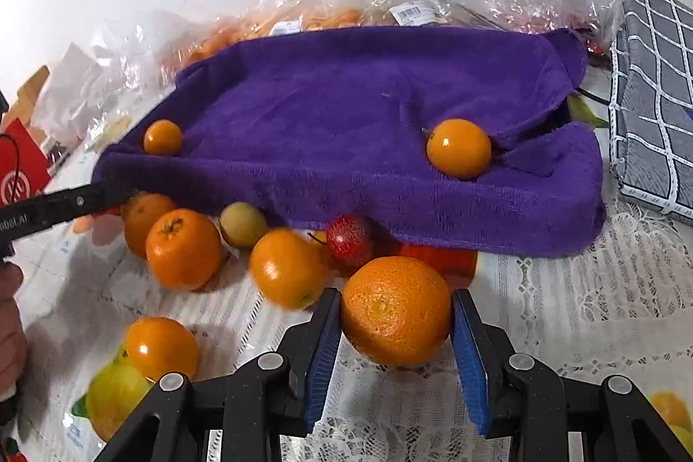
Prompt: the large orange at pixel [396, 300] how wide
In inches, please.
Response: Close to 1.4 inches.

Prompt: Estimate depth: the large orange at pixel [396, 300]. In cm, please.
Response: About 10.6 centimetres.

